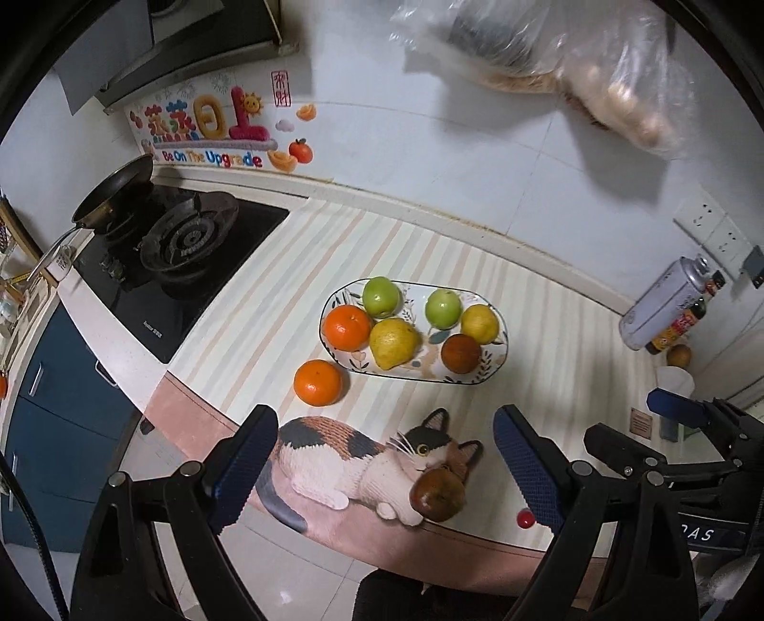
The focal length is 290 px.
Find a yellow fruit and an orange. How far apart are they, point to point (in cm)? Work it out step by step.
Yellow fruit: at (394, 339), depth: about 36.0 cm
Orange: at (346, 328), depth: about 37.2 cm
Gap in the image plane: about 6.2 cm
Depth gap = 37.2 - 36.0 = 1.2 cm
Distance = sqrt(gap in the image plane^2 + depth gap^2) = sqrt(6.2^2 + 1.2^2) = 6.3 cm
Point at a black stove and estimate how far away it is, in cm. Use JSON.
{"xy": [157, 266], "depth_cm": 44.3}
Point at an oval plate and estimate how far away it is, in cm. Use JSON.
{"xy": [425, 367], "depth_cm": 39.8}
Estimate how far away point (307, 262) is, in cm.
50.0
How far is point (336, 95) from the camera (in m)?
0.38
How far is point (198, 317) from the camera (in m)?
0.43
